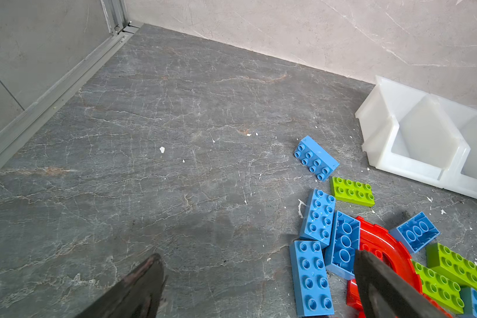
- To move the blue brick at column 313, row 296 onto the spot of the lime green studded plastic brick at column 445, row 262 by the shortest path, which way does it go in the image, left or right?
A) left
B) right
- B
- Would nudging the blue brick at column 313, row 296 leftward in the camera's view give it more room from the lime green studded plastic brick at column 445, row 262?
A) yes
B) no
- A
